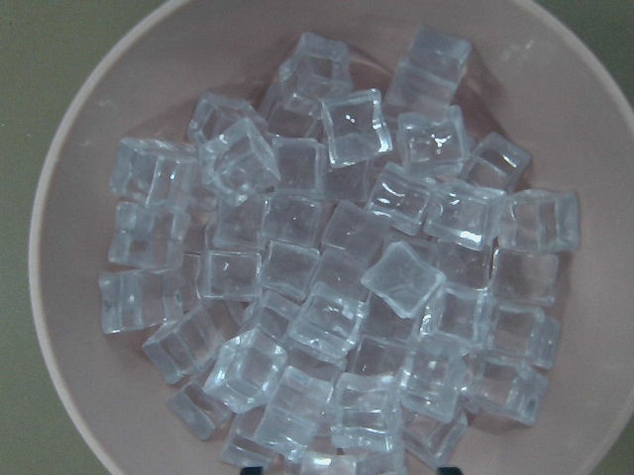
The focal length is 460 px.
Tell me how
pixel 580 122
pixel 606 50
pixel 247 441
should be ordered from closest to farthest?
1. pixel 580 122
2. pixel 247 441
3. pixel 606 50

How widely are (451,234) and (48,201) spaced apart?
14.2 cm

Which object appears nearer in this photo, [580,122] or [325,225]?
[580,122]

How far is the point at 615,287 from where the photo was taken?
158 millimetres

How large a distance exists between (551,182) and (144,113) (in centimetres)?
15.4

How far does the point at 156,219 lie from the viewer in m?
0.174

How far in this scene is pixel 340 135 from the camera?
176mm

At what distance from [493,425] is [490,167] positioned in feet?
0.332

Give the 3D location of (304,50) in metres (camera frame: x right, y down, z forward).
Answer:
(-0.005, -0.070, 0.171)

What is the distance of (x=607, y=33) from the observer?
22.6 centimetres

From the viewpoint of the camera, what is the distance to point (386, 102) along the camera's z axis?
0.563 ft

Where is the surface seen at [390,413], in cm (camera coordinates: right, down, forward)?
(2.8, 6.6, 17.6)

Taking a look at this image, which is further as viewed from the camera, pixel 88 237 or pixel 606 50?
pixel 606 50

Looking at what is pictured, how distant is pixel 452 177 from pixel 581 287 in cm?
6.3

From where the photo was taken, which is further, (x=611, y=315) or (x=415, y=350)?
(x=415, y=350)

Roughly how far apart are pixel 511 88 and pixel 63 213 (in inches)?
6.33

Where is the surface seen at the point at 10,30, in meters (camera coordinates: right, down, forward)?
(-0.158, -0.108, 0.235)

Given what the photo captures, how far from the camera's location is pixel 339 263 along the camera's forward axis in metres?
0.188

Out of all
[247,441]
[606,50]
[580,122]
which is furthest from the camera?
[606,50]

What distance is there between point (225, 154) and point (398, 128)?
0.218 ft

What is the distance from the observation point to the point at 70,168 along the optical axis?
5.78 inches

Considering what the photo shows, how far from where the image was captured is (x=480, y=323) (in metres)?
0.176

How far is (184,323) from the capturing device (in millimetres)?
182
